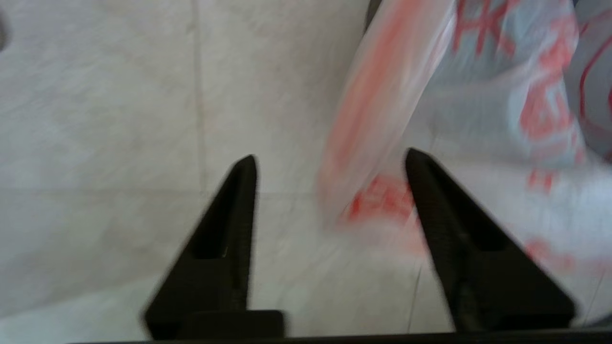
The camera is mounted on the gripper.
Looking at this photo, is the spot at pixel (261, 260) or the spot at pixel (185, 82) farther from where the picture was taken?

the spot at pixel (261, 260)

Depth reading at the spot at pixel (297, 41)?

13.7 in

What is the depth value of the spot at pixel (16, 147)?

14.4 in

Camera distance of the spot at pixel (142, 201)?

15.5 in

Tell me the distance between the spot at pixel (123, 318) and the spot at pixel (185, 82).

13.8 in

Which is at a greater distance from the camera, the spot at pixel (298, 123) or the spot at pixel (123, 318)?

the spot at pixel (123, 318)

